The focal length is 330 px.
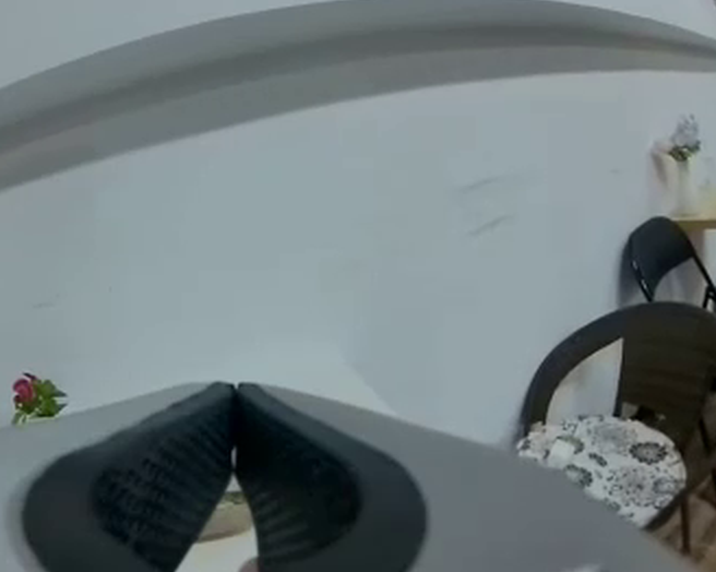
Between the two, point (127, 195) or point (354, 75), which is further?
point (354, 75)

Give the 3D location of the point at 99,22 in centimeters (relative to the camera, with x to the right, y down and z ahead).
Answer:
(-43.8, -48.0, 34.9)

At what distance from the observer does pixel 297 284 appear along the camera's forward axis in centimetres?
70.6

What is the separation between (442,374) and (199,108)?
0.851 metres

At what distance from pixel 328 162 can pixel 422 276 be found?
13.36 inches

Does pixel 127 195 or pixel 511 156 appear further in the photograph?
pixel 511 156

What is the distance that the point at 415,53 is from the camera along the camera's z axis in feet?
2.470

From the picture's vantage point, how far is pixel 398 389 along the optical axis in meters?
0.825

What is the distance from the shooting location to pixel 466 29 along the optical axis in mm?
795

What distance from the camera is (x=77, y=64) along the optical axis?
1.170 feet

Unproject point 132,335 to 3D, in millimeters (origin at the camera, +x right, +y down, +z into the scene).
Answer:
(-464, 125, 594)

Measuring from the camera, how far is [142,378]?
0.613 m

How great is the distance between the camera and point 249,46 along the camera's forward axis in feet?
1.861

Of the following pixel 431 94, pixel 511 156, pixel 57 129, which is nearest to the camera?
pixel 57 129

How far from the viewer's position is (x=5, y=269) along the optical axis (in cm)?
46.3

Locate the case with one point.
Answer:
(221,516)

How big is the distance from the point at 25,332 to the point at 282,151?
2.413 ft

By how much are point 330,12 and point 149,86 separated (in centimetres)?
43.2
